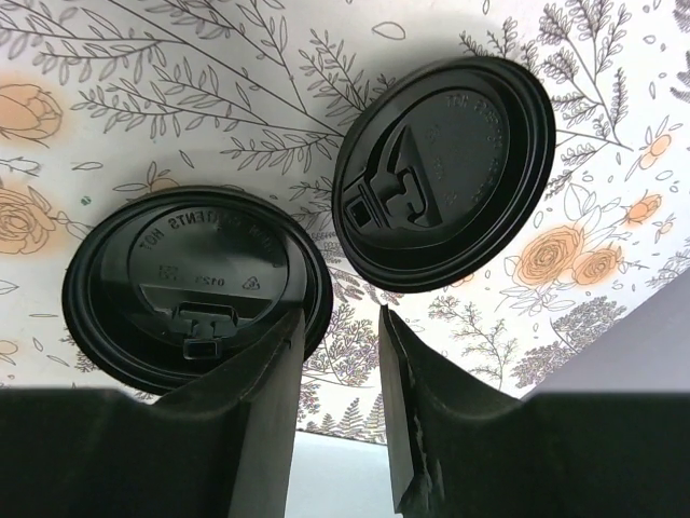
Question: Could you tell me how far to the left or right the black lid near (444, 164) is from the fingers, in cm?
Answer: 4.0cm right

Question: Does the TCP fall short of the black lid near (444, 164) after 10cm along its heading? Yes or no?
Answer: no

